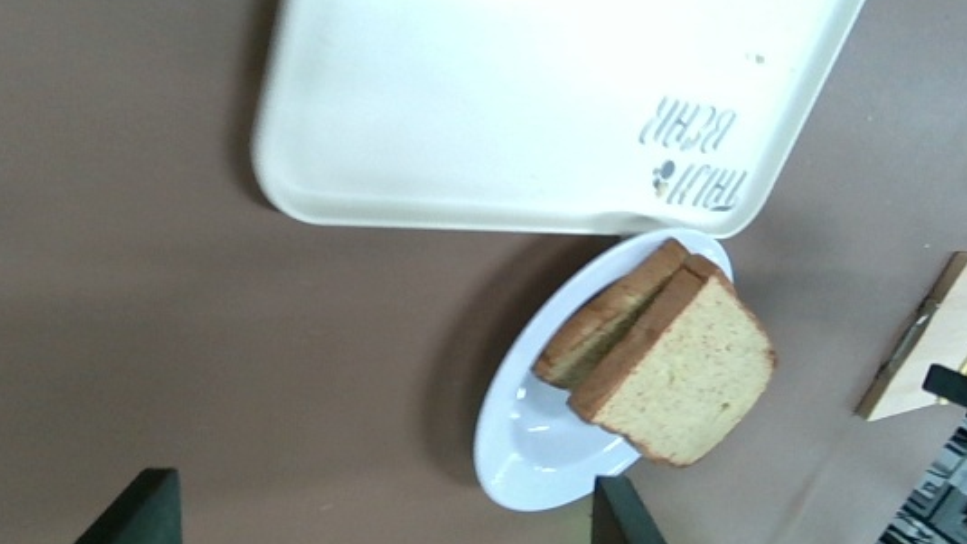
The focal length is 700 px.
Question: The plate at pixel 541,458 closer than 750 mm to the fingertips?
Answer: Yes.

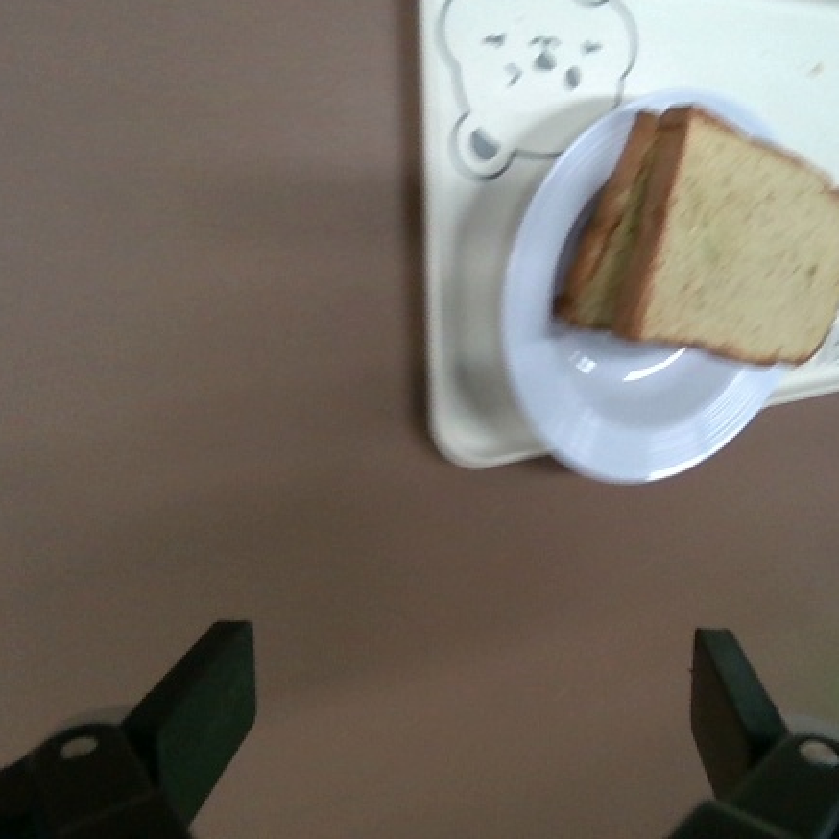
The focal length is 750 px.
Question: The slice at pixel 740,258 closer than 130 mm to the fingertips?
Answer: No.

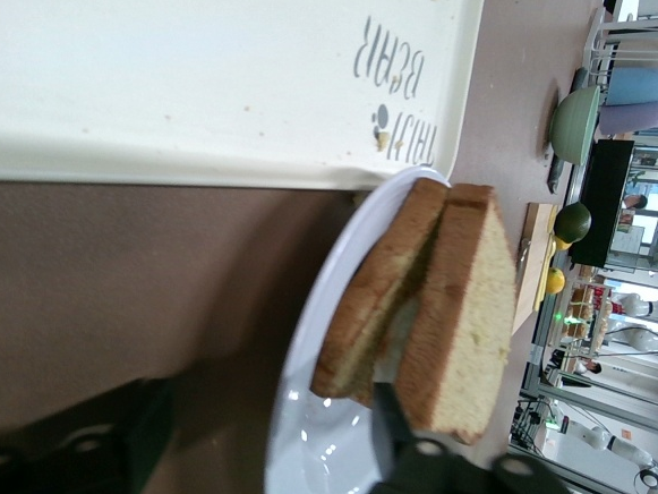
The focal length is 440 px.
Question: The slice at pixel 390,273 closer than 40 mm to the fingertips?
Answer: No.

